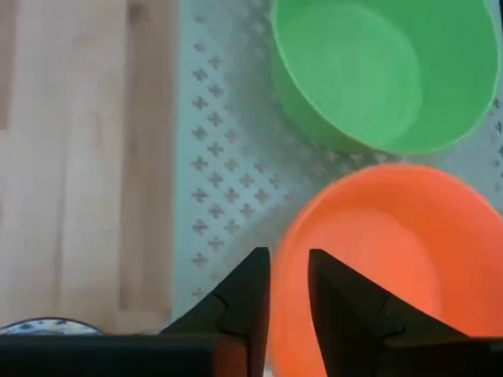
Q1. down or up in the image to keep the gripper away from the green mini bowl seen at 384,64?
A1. down

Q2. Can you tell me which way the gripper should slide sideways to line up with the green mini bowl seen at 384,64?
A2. right

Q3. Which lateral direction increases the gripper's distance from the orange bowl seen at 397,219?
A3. left

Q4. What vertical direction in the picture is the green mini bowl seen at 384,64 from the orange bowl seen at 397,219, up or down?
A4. up

